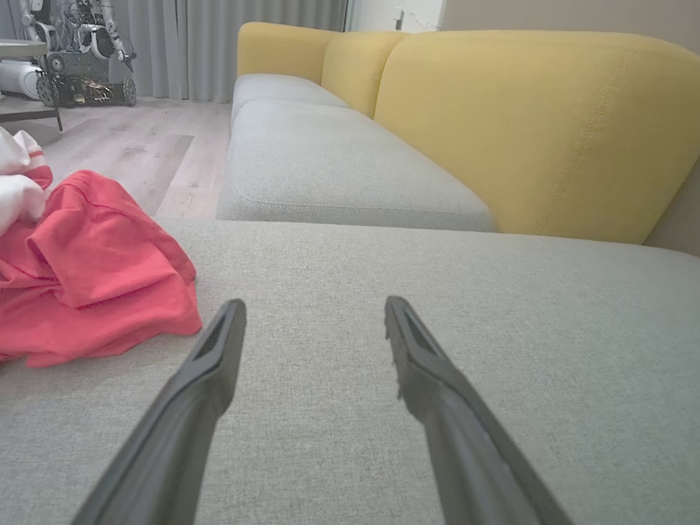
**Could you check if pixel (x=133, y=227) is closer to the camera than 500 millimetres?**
yes

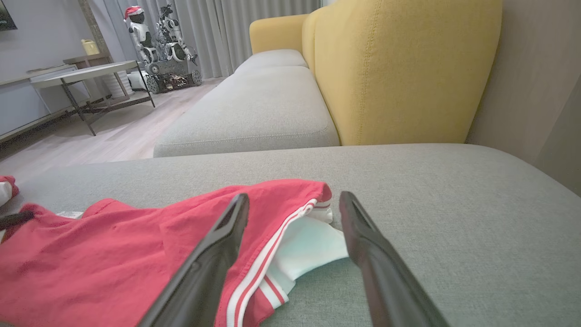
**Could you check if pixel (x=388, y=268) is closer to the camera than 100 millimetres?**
yes

